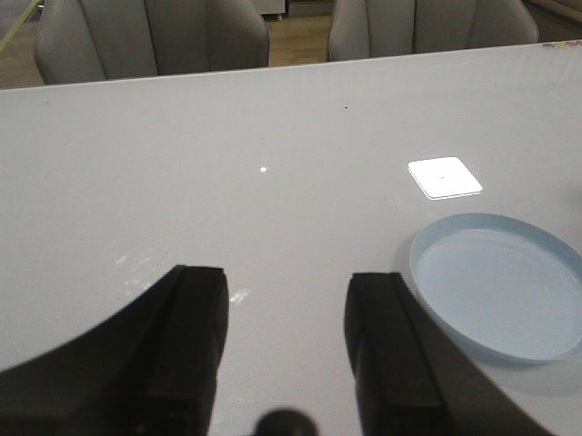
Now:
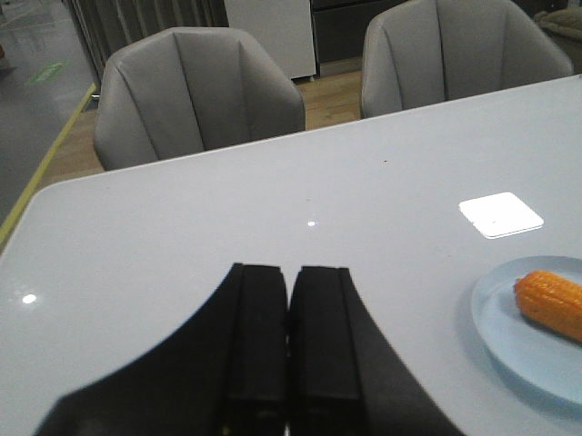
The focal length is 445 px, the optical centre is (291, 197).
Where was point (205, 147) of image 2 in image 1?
[159, 71]
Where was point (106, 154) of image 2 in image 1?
[48, 67]
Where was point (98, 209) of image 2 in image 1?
[35, 125]
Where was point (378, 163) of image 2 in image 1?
[338, 110]
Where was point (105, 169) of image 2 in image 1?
[45, 82]
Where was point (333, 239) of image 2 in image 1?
[284, 180]
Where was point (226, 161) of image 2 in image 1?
[181, 89]
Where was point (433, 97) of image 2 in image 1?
[400, 48]
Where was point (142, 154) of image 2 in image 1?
[88, 71]
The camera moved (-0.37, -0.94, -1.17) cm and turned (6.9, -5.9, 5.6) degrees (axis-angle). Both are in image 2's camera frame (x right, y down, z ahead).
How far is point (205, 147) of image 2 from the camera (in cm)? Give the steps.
Same point in image 1: (159, 71)
Lens distortion: small
With the camera's turn undone = (159, 71) rotated by (-6.9, 5.9, -5.6) degrees = (202, 140)
Disparity in y = 140 - 147 = -7 px, too small to triangulate
Estimated depth: about 114.8 cm
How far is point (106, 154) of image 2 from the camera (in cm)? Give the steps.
Same point in image 1: (48, 67)
Lens distortion: small
With the camera's turn undone = (48, 67) rotated by (-6.9, 5.9, -5.6) degrees = (101, 148)
Disparity in y = 148 - 154 = -6 px, too small to triangulate
Estimated depth: about 97.9 cm
